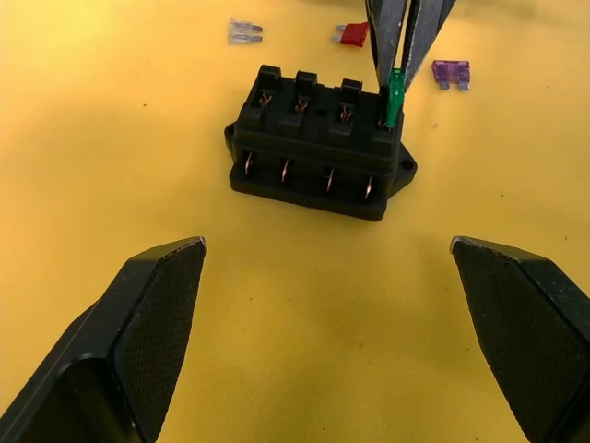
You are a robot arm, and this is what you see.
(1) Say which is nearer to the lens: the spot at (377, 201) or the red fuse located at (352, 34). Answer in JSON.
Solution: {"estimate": "spot at (377, 201)"}
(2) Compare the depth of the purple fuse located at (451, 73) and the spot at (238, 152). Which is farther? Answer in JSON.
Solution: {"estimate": "purple fuse located at (451, 73)"}
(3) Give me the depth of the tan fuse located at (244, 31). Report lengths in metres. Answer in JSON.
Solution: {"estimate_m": 0.212}
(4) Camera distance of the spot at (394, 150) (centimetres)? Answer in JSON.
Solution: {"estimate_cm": 13.2}
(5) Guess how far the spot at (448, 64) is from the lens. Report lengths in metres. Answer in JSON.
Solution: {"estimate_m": 0.195}
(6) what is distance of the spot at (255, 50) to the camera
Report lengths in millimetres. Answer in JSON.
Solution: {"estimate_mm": 209}
